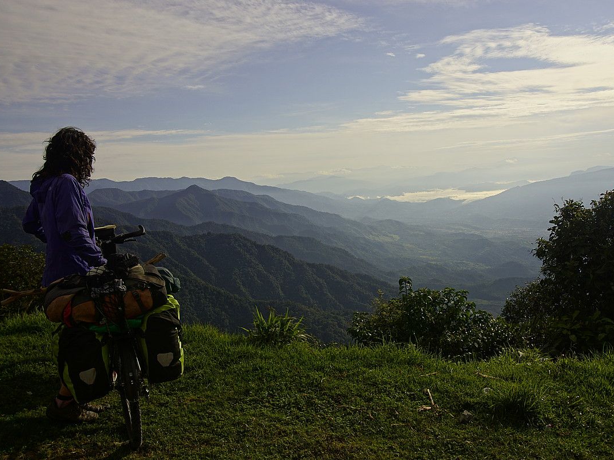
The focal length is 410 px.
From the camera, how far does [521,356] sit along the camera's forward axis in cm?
573

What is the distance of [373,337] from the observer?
7.10 m

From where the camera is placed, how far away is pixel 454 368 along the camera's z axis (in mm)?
5238

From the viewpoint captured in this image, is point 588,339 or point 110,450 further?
point 588,339

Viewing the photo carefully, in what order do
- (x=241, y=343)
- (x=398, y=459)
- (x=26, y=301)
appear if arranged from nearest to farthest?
(x=398, y=459) → (x=241, y=343) → (x=26, y=301)

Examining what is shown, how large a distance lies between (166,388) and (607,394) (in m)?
5.03

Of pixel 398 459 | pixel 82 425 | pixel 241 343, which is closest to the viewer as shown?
pixel 398 459

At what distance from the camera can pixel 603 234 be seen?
7313mm

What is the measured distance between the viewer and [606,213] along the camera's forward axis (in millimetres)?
7395

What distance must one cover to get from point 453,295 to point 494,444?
13.1 feet

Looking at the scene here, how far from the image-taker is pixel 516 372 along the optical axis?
5002mm

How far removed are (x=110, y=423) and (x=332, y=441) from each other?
230cm

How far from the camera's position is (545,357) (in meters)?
5.82

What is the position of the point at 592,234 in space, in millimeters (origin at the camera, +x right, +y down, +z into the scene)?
(5339, 84, 7392)

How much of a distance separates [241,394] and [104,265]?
2178mm

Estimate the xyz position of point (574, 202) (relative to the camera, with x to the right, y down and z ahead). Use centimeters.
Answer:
(563, -57, 835)

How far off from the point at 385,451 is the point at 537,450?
4.34 feet

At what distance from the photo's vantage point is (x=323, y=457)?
358cm

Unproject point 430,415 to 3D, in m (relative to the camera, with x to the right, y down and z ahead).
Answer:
(1.29, 1.93, 4.18)

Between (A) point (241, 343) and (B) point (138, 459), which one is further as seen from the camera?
(A) point (241, 343)

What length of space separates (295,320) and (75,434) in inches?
155

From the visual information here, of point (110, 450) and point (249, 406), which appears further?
point (249, 406)

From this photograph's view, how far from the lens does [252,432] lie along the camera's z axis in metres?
4.00
